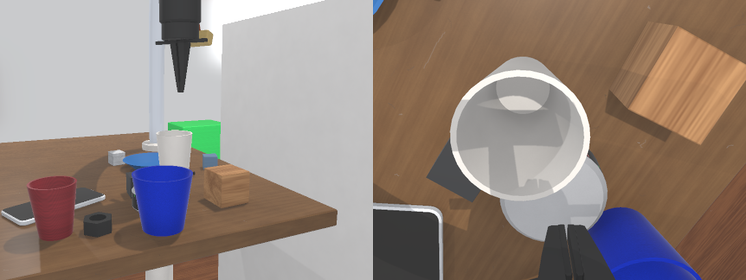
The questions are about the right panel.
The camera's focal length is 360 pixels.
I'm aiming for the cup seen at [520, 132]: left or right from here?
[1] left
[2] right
[1]
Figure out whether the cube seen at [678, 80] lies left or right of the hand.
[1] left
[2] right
[2]
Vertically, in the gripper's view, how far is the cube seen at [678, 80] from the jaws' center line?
up by 1.5 centimeters
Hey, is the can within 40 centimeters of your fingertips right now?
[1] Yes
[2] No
[1]
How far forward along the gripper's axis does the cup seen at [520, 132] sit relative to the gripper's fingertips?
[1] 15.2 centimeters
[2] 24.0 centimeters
[1]
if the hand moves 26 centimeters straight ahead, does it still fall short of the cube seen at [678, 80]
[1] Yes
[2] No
[2]
